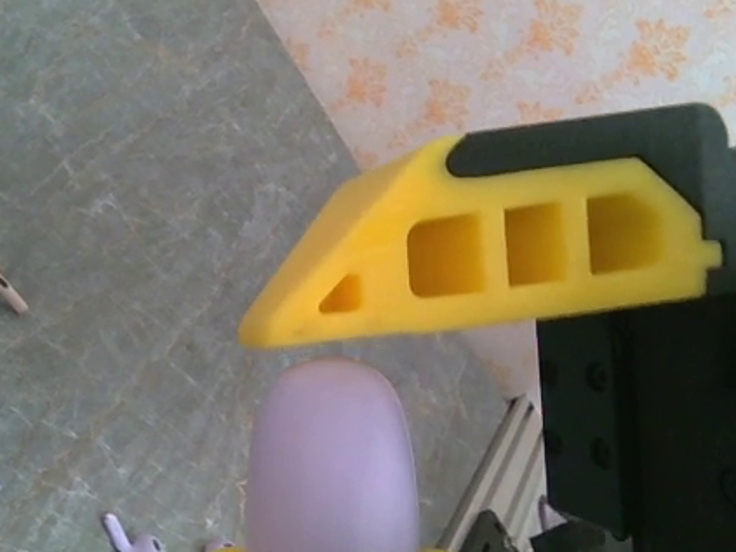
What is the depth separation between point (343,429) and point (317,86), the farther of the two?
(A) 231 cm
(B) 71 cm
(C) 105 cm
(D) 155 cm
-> (B)
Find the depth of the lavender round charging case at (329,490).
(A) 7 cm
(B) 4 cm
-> (A)
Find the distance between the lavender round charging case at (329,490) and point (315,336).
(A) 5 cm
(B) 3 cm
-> (B)
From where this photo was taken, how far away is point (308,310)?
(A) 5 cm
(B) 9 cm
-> (B)
